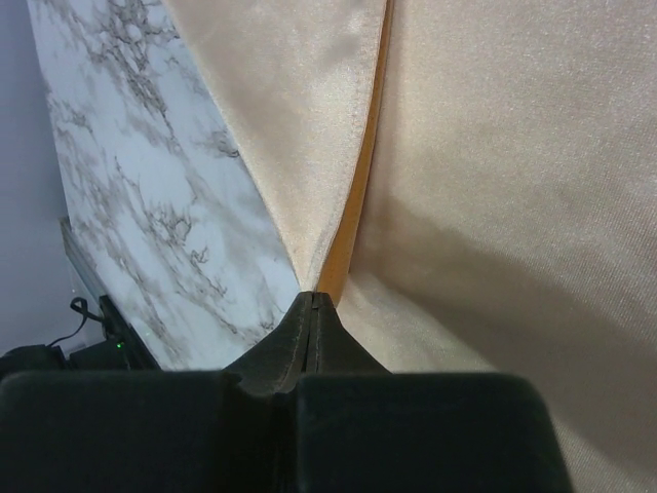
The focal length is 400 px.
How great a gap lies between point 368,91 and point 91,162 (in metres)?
0.405

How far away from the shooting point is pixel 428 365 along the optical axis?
0.157 m

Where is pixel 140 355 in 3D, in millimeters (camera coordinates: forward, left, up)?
(478, 229, -128)

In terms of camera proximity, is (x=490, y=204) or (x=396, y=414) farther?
(x=490, y=204)

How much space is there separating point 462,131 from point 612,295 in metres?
0.061

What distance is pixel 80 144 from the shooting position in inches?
17.64

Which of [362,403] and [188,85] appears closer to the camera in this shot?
[362,403]

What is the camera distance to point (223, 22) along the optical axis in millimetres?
184

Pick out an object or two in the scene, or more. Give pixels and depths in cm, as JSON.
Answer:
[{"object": "cloth", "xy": [493, 154], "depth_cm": 11.8}]

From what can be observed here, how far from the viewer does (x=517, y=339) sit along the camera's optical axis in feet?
0.418

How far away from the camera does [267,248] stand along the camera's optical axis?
22.1 cm

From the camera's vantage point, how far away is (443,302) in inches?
5.66

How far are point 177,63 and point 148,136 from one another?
0.079 m

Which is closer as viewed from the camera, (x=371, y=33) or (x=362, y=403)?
(x=362, y=403)

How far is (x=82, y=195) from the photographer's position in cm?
50.4

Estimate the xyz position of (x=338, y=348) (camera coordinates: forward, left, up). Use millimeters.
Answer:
(91, -2, -23)

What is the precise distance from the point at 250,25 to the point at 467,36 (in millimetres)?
101

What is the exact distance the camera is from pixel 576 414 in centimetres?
12.0
